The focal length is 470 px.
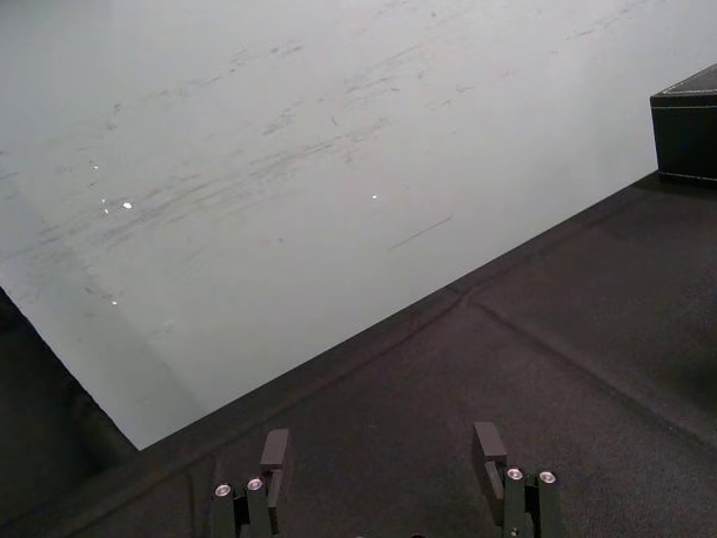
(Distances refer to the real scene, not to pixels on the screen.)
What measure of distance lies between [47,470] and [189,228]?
346mm

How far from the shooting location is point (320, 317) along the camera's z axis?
28.94 inches

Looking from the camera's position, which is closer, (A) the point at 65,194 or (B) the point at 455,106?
(A) the point at 65,194

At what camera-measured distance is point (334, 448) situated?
0.40 meters

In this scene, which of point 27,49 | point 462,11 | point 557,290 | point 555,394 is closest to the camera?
point 555,394

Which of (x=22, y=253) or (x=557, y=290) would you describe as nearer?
(x=557, y=290)

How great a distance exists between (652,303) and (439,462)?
0.21 meters

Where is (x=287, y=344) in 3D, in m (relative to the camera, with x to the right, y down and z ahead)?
(-0.111, 0.118, 0.731)

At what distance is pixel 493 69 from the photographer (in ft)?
2.30

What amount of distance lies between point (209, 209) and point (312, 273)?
174mm

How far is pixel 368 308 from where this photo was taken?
29.69 inches

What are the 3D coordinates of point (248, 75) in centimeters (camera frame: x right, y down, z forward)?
(-14.3, -25.1, 60.4)

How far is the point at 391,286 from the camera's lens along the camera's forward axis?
75.4 centimetres

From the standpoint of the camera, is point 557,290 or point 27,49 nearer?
point 557,290

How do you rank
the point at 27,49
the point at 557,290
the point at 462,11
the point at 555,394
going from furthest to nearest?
the point at 462,11 > the point at 27,49 > the point at 557,290 > the point at 555,394

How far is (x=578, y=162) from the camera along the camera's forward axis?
80.3 centimetres

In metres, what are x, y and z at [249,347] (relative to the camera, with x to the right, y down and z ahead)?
(-0.166, 0.119, 0.715)

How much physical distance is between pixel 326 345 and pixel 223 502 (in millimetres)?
607

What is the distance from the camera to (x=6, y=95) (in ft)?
1.79

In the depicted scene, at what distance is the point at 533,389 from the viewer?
1.143 ft

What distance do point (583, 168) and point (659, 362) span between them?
0.59m

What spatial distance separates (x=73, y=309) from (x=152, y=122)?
271 millimetres

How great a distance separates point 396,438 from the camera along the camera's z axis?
14.68 inches
